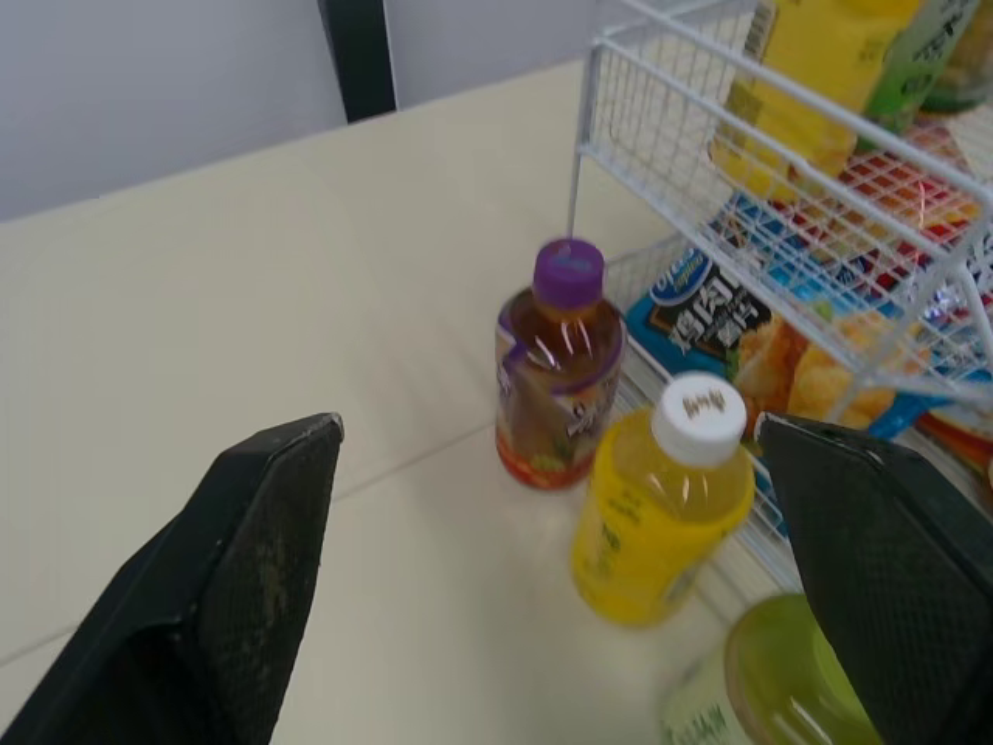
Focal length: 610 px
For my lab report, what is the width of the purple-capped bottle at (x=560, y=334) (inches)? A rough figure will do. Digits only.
2
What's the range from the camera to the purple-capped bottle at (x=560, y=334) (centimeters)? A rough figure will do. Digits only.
27
